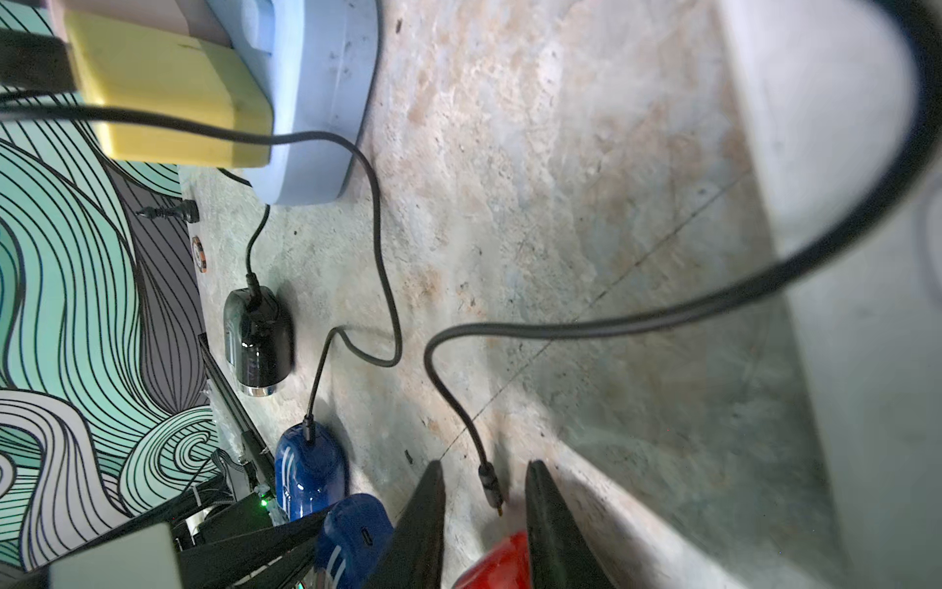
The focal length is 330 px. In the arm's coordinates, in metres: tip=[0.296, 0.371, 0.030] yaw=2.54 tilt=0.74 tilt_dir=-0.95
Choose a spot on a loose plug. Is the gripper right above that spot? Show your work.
Loose plug: pixel (490, 484)
Going straight down, the gripper lands at: (523, 440)
Gap right in the image ≈ -0.012 m
Gap up in the image ≈ -0.022 m
Image right, in the arm's axes = (cos(yaw), sin(yaw)) = (cos(2.54), sin(2.54)) = (-0.824, 0.566)
Image up, in the arm's axes = (-sin(yaw), cos(yaw)) = (-0.566, -0.824)
Move = gap right × image right + gap up × image up = -0.012 × (-0.824, 0.566) + (-0.022) × (-0.566, -0.824) = (0.022, 0.011) m
New position = tip + move = (0.296, 0.371) + (0.022, 0.011) = (0.318, 0.382) m
Distance to move = √(0.022² + 0.011²) = 0.025 m
Lined up (within 0.02 m)? 0.025 ≥ 0.02, so no
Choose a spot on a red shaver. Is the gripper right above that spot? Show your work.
Red shaver: pixel (489, 561)
Going straight down, the gripper lands at: (523, 440)
Gap right in the image ≈ 0.000 m
Gap up in the image ≈ -0.032 m
Image right, in the arm's axes = (cos(yaw), sin(yaw)) = (cos(2.54), sin(2.54)) = (-0.824, 0.566)
Image up, in the arm's axes = (-sin(yaw), cos(yaw)) = (-0.566, -0.824)
Move = gap right × image right + gap up × image up = 0.000 × (-0.824, 0.566) + (-0.032) × (-0.566, -0.824) = (0.018, 0.026) m
New position = tip + move = (0.296, 0.371) + (0.018, 0.026) = (0.314, 0.397) m
Distance to move = √(0.018² + 0.026²) = 0.032 m
Lined up (within 0.02 m)? 0.032 ≥ 0.02, so no
